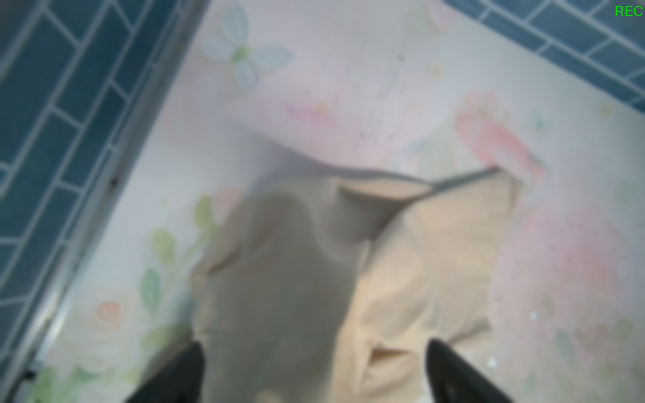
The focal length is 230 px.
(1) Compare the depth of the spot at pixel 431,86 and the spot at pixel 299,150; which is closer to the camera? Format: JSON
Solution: {"result": "spot at pixel 299,150"}
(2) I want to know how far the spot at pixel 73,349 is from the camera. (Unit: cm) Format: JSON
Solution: {"result_cm": 23.5}
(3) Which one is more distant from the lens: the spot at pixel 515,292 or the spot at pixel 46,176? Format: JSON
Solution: {"result": "spot at pixel 515,292"}
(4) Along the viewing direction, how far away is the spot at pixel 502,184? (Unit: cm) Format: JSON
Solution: {"result_cm": 33.2}
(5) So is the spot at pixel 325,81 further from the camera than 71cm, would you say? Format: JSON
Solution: {"result": false}
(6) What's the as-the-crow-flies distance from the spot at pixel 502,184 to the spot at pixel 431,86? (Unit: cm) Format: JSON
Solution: {"result_cm": 17.5}
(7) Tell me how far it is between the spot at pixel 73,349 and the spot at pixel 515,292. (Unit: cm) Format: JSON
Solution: {"result_cm": 56.6}
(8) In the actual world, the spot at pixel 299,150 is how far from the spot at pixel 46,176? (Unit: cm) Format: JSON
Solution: {"result_cm": 27.8}
